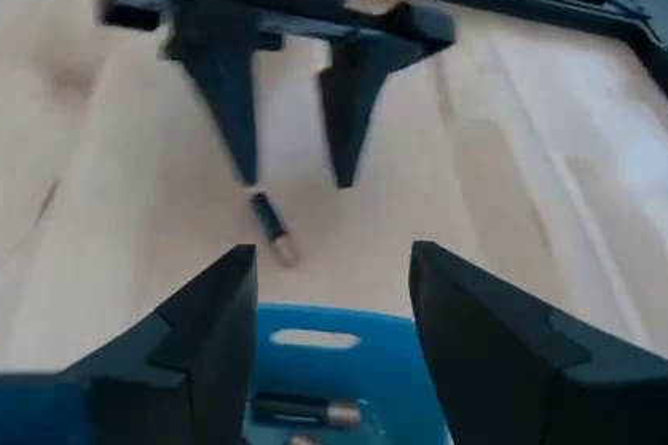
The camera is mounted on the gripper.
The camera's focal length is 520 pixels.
left or right to line up w/ the blue tray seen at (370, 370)? right
how much further forward from the jaw tips to the blue tray 7.1 cm
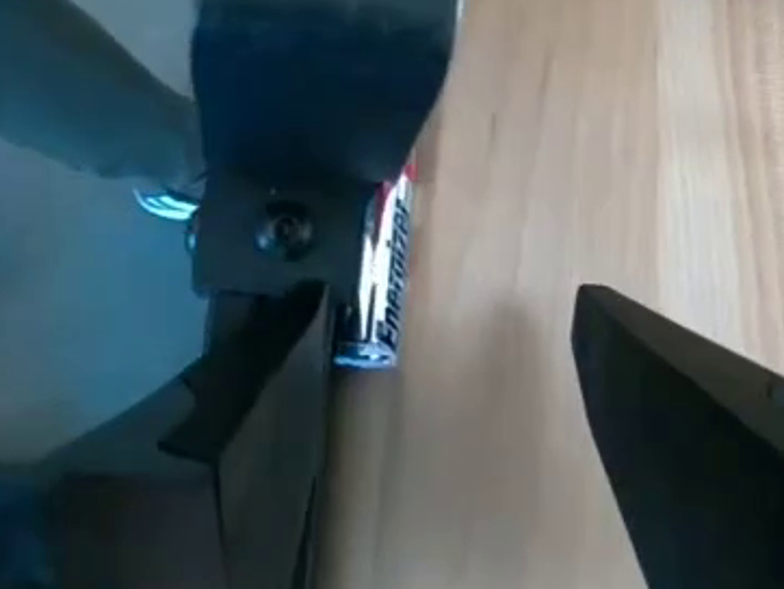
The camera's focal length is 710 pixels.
left or right to line up w/ the small battery? left
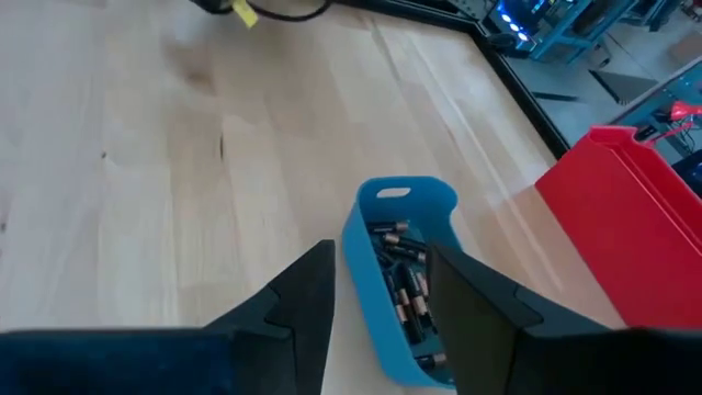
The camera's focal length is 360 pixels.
left or right to line up w/ the blue tray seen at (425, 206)? right
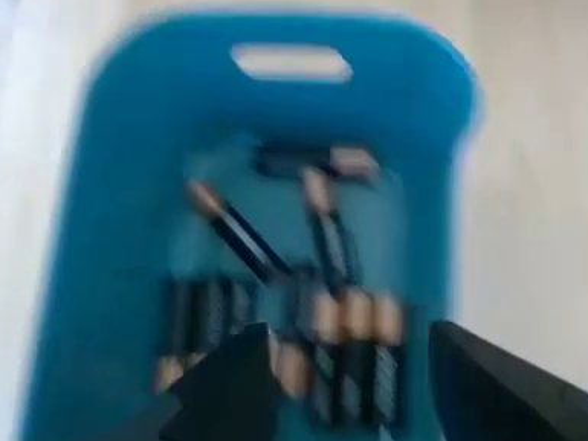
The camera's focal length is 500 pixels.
left or right to line up w/ the small blue rounded plastic tray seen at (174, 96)? left
